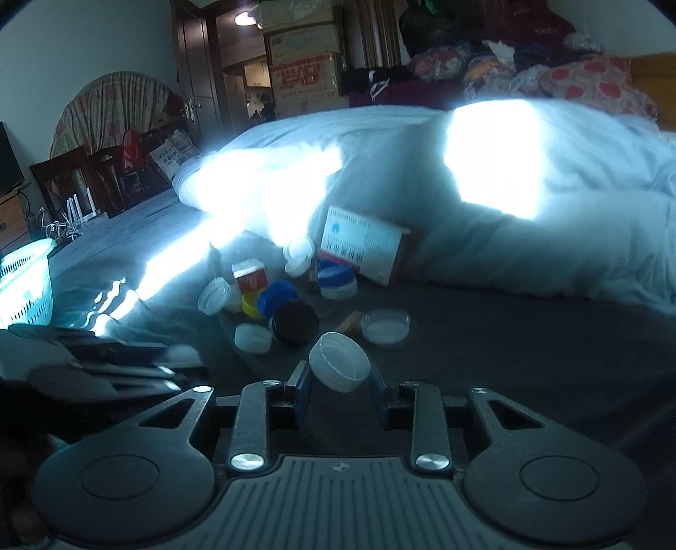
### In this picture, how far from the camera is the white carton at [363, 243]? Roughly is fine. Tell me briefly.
Somewhere near 346 millimetres.

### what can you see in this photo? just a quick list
gripper, bottle caps, small boxes, quilt, bed, basket, chairs, door, cardboard boxes

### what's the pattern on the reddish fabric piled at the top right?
it has pale round spots on it.

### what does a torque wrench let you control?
how tightly a bolt is turned

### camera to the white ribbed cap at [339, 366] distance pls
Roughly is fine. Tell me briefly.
133 millimetres, roughly.

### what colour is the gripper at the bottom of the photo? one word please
black

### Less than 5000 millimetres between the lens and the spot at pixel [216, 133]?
yes

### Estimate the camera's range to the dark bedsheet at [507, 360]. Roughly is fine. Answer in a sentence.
It's about 213 millimetres away.

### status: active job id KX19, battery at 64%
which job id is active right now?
the active job id is KX19.

